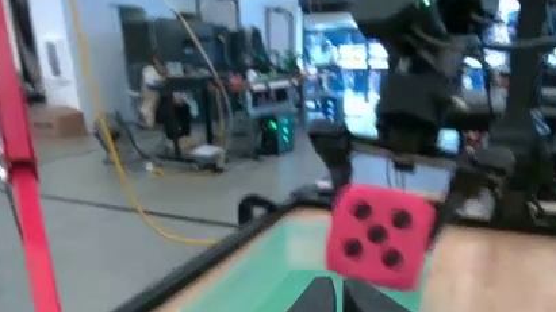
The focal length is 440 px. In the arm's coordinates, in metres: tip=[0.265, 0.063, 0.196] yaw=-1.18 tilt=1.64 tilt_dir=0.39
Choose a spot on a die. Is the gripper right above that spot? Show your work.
Die: pixel (382, 235)
Going straight down, the gripper lands: below the image
Error right in the image ≈ 0.058 m
Error up in the image ≈ 0.243 m
Image right, in the arm's axes = (cos(yaw), sin(yaw)) = (cos(-1.18), sin(-1.18)) = (0.381, -0.925)
Image up, in the arm's axes = (-sin(yaw), cos(yaw)) = (0.925, 0.381)
Move = error right * image right + error up * image up = 0.058 * (0.381, -0.925) + 0.243 * (0.925, 0.381) = (0.247, 0.039) m
Target = tip + move = (0.265, 0.063) + (0.247, 0.039) = (0.512, 0.102) m
Distance to move = sqrt(0.247^2 + 0.039^2) = 0.250 m
Lined up (within 0.02 m)? 0.250 >= 0.02, so no
